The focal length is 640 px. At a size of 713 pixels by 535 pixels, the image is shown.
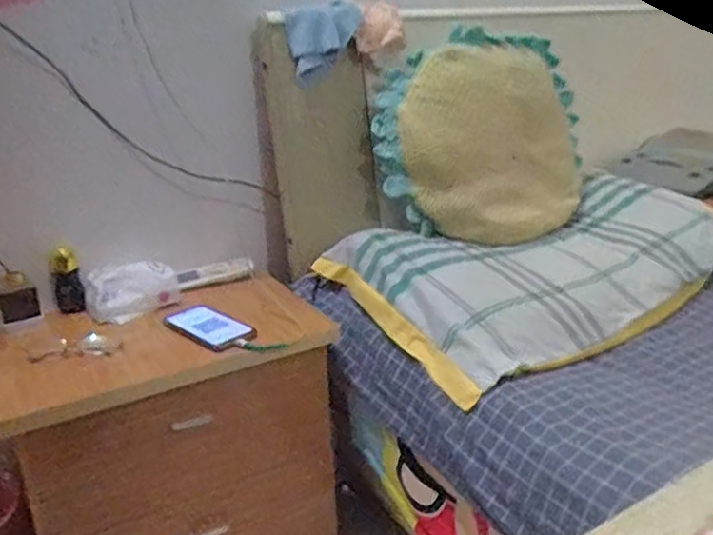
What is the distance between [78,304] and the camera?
101.1cm

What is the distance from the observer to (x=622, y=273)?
3.481 feet

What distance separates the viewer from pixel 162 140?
1.480 m

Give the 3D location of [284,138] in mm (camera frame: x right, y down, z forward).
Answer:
(-142, -253, 1256)

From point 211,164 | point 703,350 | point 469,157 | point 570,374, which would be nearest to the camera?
point 570,374

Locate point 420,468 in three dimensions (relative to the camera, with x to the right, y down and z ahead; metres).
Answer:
(0.082, 0.260, 0.829)

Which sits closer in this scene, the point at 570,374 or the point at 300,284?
the point at 570,374

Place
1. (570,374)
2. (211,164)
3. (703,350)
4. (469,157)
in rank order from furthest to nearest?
(211,164) > (469,157) > (703,350) > (570,374)

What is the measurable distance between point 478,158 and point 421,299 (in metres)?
0.365

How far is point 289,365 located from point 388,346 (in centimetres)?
14.2

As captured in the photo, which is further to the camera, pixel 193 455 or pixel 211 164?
pixel 211 164

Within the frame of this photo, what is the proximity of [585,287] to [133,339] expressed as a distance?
68.4 cm

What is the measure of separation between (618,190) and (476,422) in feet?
2.392

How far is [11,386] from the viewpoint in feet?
2.699

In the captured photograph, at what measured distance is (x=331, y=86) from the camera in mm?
1306

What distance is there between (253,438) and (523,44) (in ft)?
3.231

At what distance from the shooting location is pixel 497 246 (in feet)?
3.529

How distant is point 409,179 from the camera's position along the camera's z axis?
1145 mm

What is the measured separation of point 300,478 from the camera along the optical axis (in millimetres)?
942

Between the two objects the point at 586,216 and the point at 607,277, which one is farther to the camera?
the point at 586,216

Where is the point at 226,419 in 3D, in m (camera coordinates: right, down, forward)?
(-0.178, 0.207, 0.874)

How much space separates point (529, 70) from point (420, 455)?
34.82 inches

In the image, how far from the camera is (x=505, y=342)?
33.95 inches
